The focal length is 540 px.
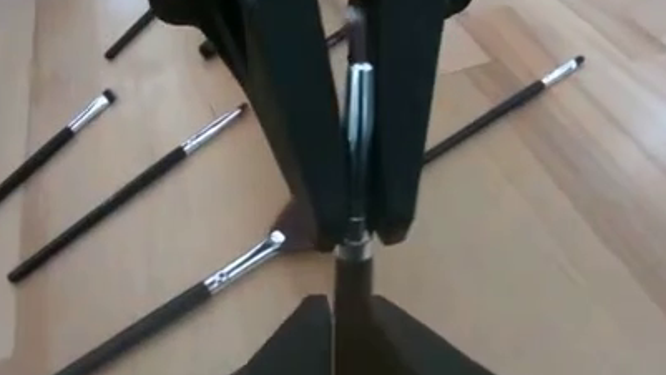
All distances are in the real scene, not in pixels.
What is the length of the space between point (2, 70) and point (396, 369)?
0.366 meters

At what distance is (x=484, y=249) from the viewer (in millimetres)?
235

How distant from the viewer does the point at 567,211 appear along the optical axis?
0.813ft

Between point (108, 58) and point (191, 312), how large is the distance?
8.18 inches

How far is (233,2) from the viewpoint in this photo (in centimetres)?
10.8

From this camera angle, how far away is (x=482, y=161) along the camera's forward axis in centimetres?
27.1

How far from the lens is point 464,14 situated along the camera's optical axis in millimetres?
363

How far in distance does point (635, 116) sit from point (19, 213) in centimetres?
31.7

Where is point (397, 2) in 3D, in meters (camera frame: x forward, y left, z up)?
(0.085, -0.010, 0.028)

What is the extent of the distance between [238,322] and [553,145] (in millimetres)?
177

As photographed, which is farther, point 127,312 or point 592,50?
point 592,50

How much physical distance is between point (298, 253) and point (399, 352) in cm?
15.9

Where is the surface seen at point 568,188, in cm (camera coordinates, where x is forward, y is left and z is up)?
(25.7, -10.8, -0.1)

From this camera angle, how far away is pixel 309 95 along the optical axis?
81 mm

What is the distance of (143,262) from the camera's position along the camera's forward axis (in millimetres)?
236

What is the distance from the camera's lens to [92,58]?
0.351m

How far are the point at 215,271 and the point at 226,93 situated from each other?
0.411 feet

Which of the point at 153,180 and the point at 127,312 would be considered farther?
the point at 153,180

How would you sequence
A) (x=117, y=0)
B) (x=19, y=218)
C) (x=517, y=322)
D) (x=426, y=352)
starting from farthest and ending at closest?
1. (x=117, y=0)
2. (x=19, y=218)
3. (x=517, y=322)
4. (x=426, y=352)

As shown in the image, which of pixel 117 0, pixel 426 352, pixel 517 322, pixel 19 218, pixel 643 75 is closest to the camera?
pixel 426 352

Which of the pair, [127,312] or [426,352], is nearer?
[426,352]

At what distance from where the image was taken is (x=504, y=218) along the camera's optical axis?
9.69 inches

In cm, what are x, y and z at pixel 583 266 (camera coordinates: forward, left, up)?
(22.7, -10.3, -3.3)
